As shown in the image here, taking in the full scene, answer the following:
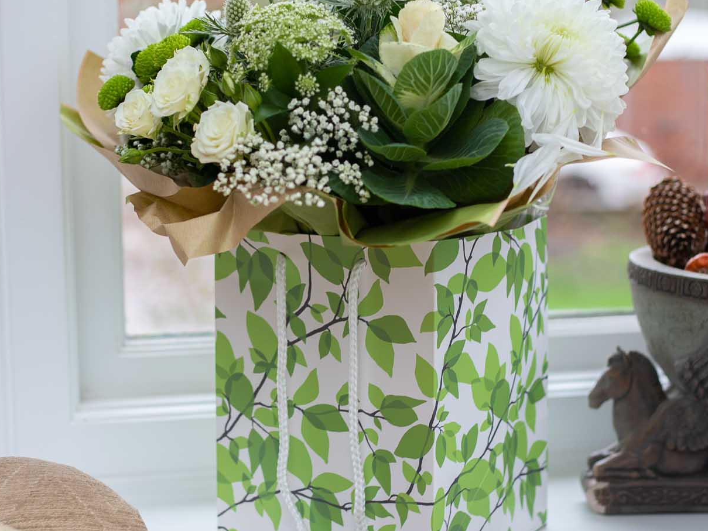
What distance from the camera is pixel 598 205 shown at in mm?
1202

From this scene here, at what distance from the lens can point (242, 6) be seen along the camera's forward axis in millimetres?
760

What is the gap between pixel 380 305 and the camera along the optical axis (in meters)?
0.78

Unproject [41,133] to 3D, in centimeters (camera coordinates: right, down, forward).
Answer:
(-32, -13, 99)

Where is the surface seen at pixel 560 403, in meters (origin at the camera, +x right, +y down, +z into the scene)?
(0.23, 0.16, 1.13)

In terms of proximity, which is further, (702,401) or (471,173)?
(702,401)

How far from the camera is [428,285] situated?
759 millimetres

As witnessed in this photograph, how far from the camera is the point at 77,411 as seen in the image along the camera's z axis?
105cm

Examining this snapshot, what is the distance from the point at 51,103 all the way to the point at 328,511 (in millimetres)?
492

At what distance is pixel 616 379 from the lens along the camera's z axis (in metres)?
1.01

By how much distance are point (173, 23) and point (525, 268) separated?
0.37 meters

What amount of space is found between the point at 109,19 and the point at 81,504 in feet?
1.73

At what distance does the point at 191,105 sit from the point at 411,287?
217mm

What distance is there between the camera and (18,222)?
0.99m

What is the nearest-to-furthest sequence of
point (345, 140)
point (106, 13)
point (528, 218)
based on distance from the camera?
point (345, 140) < point (528, 218) < point (106, 13)

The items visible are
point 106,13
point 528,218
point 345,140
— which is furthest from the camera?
point 106,13

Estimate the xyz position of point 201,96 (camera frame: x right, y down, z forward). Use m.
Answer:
(-0.12, -0.13, 0.75)

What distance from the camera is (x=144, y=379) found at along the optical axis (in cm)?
109

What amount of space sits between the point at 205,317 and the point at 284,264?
340 millimetres

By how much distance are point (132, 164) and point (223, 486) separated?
31 centimetres

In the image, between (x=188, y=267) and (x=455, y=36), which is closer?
(x=455, y=36)

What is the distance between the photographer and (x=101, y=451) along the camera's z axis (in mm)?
1050

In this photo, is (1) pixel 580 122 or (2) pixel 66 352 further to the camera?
(2) pixel 66 352
